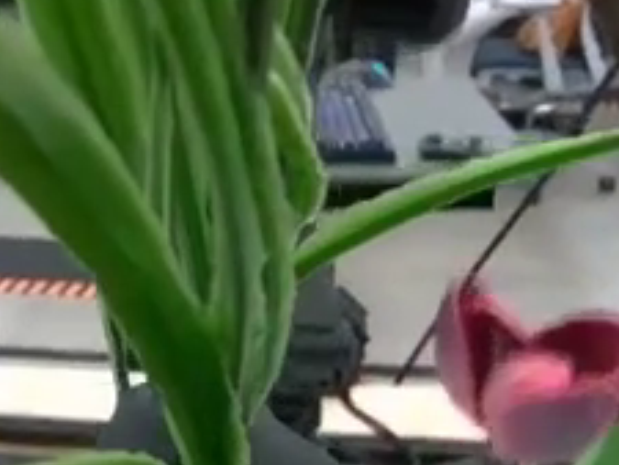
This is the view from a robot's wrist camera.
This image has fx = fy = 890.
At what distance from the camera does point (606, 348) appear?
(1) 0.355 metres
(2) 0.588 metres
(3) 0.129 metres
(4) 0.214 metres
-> (4) 0.214 metres
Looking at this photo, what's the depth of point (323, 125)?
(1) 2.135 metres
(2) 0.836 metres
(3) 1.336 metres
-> (3) 1.336 metres
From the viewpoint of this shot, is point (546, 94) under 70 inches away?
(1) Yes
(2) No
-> (2) No
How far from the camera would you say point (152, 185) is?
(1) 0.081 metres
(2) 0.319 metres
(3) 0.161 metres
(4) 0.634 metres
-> (1) 0.081 metres
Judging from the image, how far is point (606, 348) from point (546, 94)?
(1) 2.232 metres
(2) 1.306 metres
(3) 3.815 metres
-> (3) 3.815 metres
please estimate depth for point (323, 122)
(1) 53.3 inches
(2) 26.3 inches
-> (1) 53.3 inches
